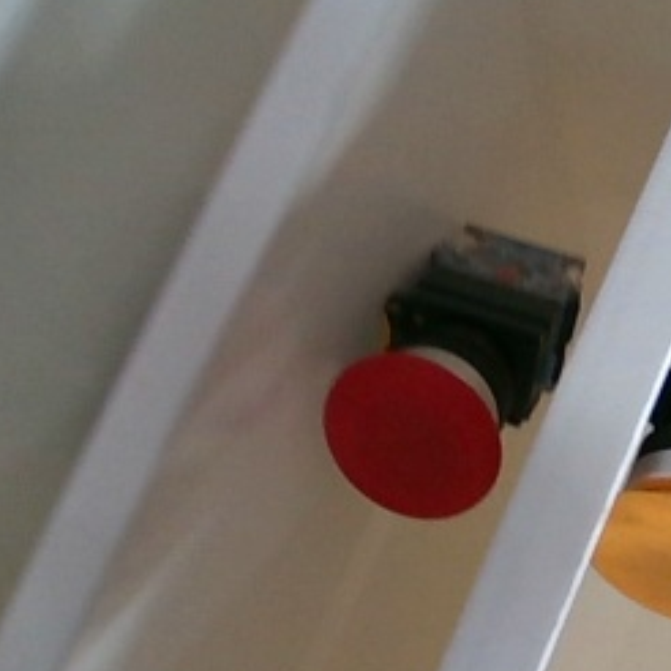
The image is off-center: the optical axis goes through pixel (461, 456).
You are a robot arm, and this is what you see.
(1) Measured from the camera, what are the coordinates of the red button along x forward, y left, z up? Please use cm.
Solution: (21.5, 0.9, 0.5)
